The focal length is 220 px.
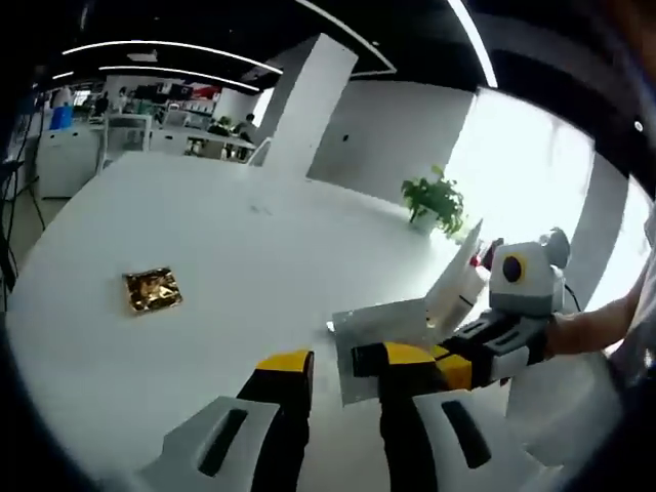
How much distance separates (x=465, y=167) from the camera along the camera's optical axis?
2.13 m

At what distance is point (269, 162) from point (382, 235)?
7.780 ft

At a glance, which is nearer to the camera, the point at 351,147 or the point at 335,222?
the point at 335,222

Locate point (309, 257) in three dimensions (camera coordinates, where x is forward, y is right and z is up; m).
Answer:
(0.364, -0.040, -0.020)

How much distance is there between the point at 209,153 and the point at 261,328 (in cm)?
430.0

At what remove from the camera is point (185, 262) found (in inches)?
8.78

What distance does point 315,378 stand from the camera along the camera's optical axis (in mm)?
168

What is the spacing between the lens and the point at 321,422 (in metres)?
0.13

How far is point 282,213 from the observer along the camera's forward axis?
0.50 meters

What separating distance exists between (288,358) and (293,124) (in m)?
2.91

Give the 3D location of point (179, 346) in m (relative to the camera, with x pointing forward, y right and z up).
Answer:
(0.134, -0.128, -0.085)

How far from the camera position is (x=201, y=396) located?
0.355 feet

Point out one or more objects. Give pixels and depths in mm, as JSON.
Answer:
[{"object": "pale sachet", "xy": [379, 325], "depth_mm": 128}, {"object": "gold packet", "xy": [152, 288], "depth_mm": 164}, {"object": "white table", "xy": [236, 267], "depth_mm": 264}]

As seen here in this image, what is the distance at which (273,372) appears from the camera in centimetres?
7.9

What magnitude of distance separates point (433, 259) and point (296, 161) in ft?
8.51

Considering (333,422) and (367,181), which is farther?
(367,181)

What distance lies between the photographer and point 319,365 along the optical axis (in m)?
0.18

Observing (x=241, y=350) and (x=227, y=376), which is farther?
(x=241, y=350)
